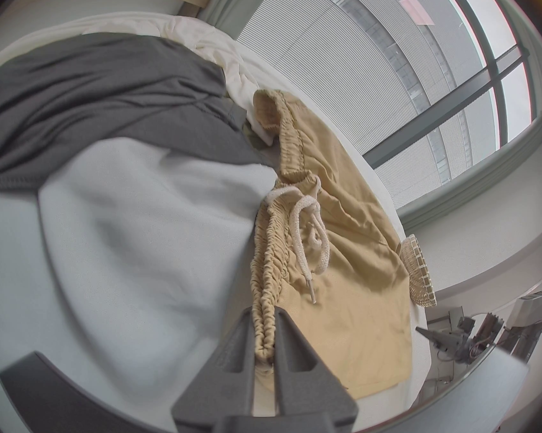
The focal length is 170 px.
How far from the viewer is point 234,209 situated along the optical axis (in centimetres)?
12.1

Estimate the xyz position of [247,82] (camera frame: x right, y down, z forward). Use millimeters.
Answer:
(-33, -207, 212)

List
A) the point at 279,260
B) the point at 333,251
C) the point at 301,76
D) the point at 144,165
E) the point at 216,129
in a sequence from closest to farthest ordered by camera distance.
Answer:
the point at 144,165
the point at 279,260
the point at 216,129
the point at 333,251
the point at 301,76

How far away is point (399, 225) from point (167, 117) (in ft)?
4.099

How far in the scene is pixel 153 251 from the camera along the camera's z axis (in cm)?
6.5

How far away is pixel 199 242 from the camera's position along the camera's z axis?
8.7 centimetres

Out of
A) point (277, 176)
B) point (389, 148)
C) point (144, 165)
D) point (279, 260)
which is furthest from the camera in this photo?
point (389, 148)

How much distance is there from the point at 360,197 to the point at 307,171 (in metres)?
0.144

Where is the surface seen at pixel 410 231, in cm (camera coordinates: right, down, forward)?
(160.2, 15.2, 157.8)

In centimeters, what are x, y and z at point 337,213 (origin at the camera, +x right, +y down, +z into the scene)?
(7.7, -0.4, 18.6)

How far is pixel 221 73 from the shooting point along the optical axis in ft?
0.443

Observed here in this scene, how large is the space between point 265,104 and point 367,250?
9.54 inches

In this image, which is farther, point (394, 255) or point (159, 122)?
point (394, 255)

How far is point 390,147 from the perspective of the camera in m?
1.138

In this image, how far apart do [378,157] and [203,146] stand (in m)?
1.515

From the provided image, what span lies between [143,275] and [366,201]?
0.971 ft

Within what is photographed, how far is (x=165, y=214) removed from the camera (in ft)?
0.241

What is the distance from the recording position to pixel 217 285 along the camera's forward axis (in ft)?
0.298

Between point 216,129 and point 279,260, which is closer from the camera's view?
point 279,260

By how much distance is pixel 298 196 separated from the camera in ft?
0.442

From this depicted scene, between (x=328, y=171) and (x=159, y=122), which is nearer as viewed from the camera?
(x=159, y=122)

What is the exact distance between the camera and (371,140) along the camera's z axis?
1210 mm
